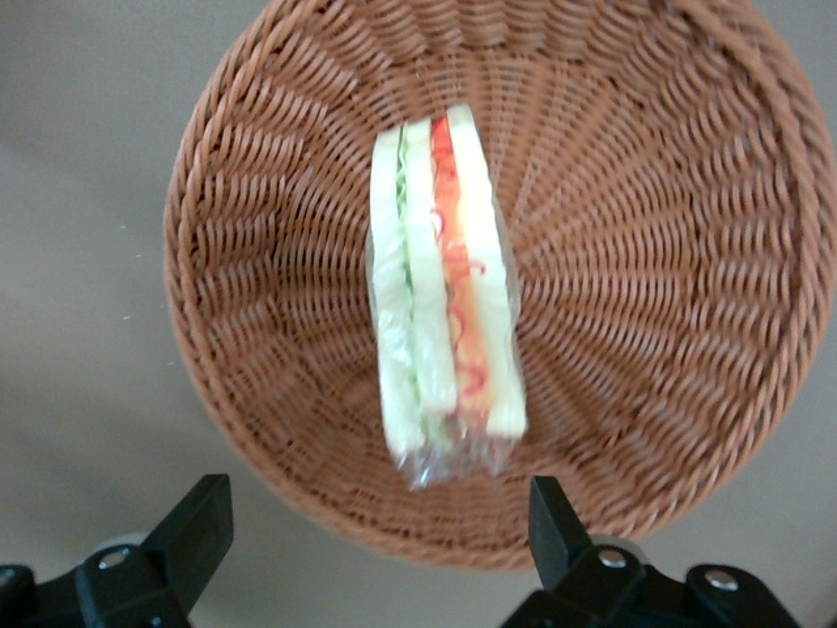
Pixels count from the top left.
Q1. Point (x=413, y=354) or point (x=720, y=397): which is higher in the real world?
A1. Point (x=413, y=354).

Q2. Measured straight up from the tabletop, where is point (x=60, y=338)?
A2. 0.0 centimeters.

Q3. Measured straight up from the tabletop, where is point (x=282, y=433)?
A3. 3.9 centimeters.

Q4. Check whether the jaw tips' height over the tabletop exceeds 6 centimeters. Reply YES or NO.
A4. YES.

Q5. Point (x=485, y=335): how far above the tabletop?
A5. 10.8 centimeters.

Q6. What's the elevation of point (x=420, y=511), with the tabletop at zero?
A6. 3.7 centimeters.

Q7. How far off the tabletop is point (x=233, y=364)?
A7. 4.1 centimeters.

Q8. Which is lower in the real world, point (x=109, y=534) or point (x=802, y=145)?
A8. Point (x=109, y=534).

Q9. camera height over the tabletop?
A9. 27.6 centimeters.

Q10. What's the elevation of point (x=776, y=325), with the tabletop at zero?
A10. 5.1 centimeters.

